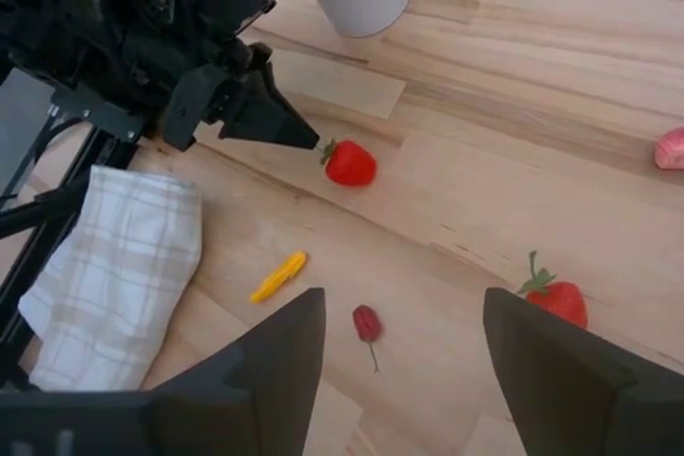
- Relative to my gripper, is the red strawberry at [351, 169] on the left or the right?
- left
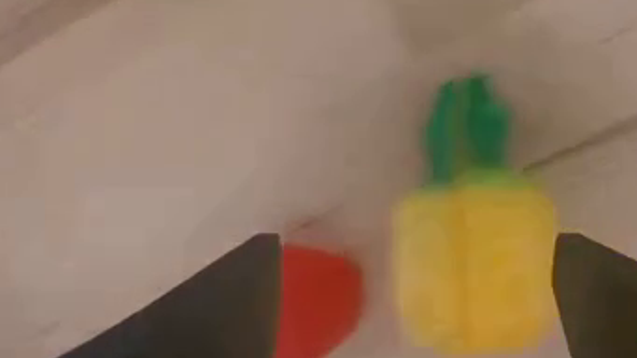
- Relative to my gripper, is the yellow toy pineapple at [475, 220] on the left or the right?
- right
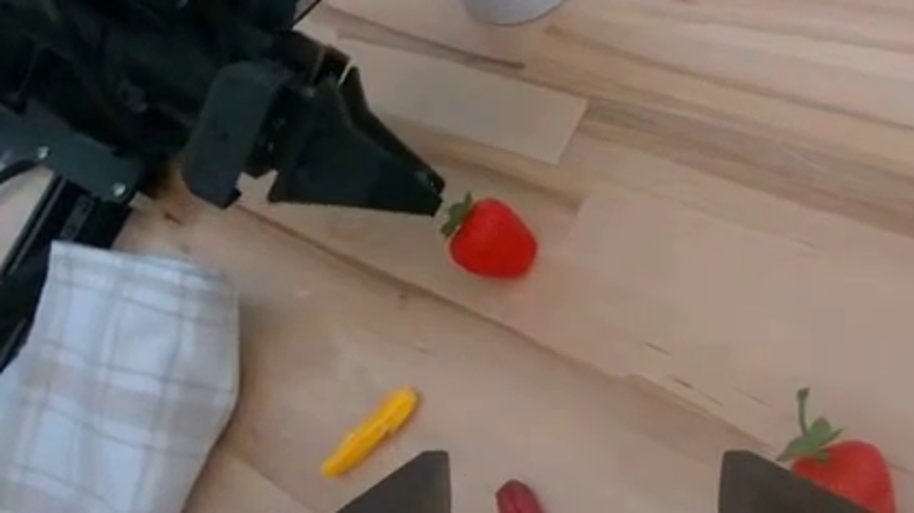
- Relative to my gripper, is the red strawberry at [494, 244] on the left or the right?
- left
